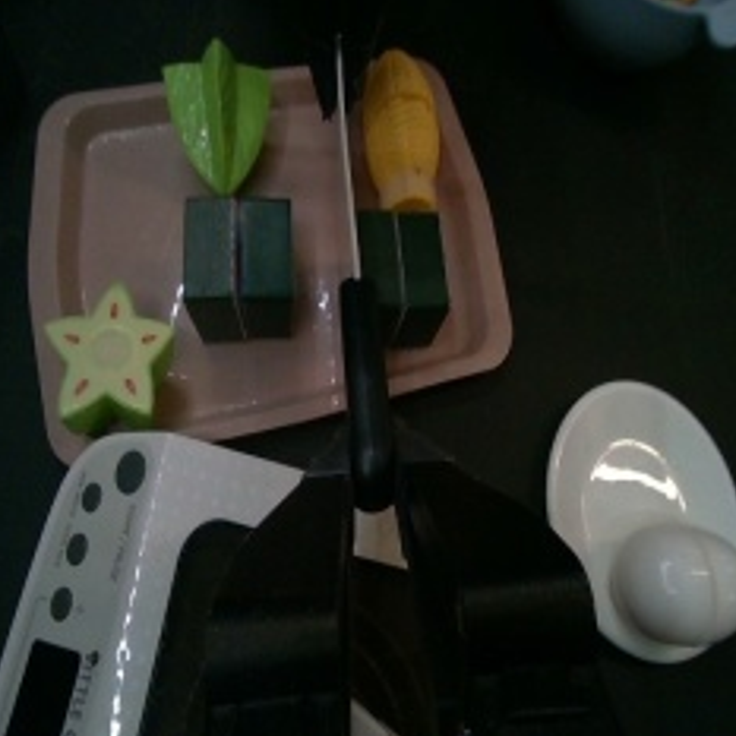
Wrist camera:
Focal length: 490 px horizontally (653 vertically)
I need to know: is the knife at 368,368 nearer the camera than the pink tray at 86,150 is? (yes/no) yes
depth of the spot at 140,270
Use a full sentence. The camera is separated from the spot at 140,270 by 24.9 centimeters.
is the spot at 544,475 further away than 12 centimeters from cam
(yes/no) yes
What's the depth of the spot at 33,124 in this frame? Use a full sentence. Along the camera's viewing axis, the spot at 33,124 is 26.6 centimeters out.
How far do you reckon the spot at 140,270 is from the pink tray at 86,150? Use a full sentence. The segment joining the spot at 140,270 and the pink tray at 86,150 has a length of 6.5 centimeters.
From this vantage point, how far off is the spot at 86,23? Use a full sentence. Judging by eye, the spot at 86,23 is 29.2 centimeters from the camera.
